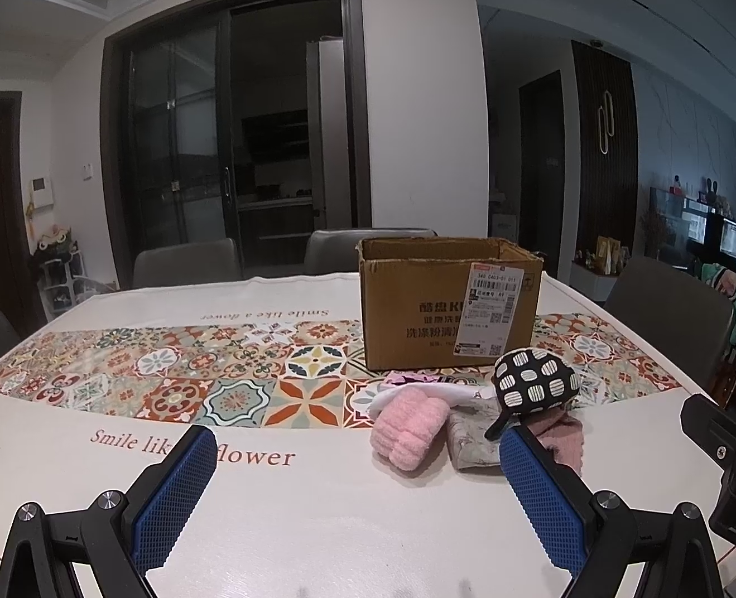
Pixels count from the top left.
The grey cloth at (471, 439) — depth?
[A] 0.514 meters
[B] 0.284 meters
B
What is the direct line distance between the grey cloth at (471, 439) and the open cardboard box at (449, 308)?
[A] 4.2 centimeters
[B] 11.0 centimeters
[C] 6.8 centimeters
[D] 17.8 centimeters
D
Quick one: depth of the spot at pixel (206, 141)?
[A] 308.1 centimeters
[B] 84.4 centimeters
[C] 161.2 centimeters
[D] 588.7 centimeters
C
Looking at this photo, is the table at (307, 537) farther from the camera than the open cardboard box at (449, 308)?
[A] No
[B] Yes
A
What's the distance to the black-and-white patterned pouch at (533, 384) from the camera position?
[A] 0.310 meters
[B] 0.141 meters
A
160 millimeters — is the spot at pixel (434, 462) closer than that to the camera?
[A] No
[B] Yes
A
